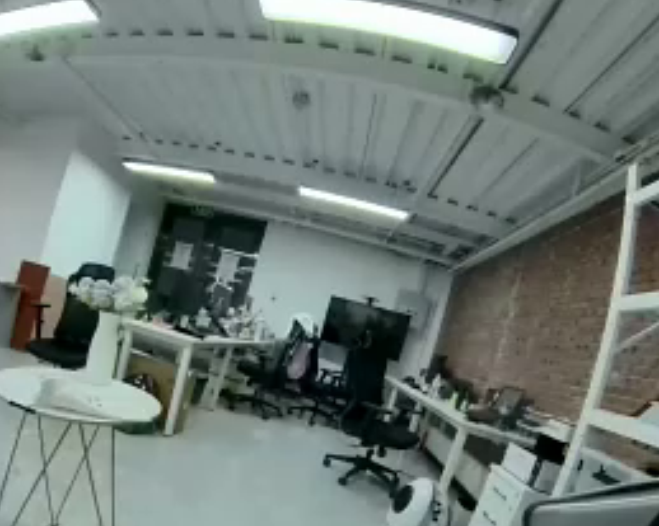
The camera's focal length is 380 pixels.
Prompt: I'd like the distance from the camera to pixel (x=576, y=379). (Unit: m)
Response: Its depth is about 2.24 m.

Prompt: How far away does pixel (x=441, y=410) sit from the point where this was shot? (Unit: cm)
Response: I'd estimate 270 cm.

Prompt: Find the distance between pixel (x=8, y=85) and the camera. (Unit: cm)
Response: I'd say 325 cm.

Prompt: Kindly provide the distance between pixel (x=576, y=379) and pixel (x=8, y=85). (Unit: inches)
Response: 223 in

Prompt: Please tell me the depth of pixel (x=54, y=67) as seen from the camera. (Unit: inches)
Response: Approximately 118 in.

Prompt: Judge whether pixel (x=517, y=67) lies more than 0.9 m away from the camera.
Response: Yes

